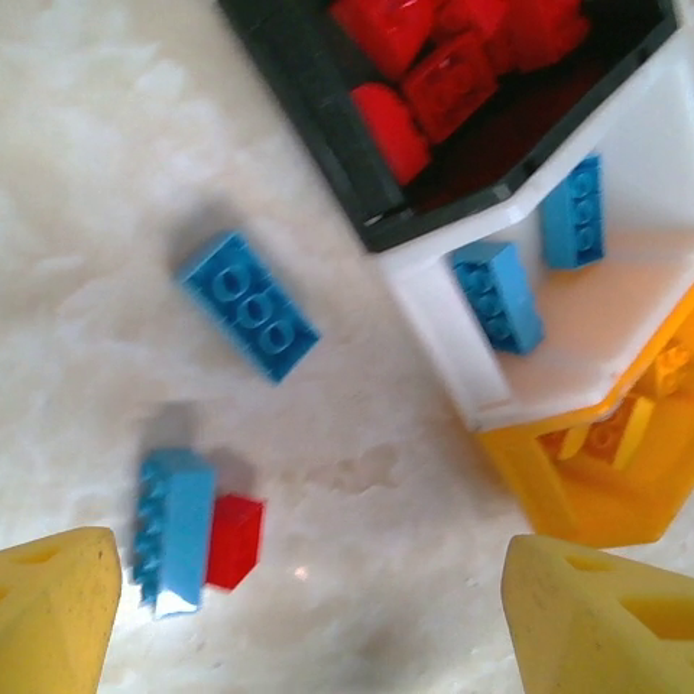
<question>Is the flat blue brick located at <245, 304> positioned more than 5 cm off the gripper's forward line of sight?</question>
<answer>Nope.</answer>
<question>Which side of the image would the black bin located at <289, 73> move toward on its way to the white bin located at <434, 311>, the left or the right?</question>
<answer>Right.</answer>
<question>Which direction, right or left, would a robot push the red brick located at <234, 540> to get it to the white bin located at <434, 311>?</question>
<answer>Right.</answer>
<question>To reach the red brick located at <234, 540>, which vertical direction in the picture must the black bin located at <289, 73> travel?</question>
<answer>Down.</answer>
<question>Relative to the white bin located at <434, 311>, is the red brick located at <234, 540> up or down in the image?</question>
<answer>Down.</answer>
